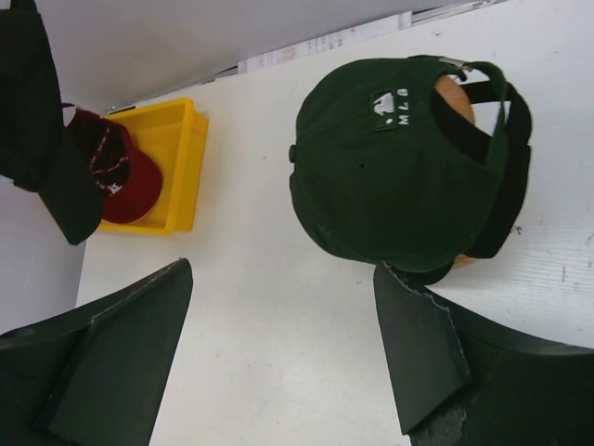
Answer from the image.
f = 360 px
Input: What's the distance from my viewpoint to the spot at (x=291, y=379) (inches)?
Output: 20.2 inches
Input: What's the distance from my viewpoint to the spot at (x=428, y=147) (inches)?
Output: 9.1 inches
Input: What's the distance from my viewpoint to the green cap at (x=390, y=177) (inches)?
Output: 9.4 inches
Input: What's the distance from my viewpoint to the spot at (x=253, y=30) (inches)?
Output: 23.6 inches
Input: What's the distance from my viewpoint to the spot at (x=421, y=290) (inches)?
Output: 4.3 inches
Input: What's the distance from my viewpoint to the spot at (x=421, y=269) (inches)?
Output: 11.2 inches
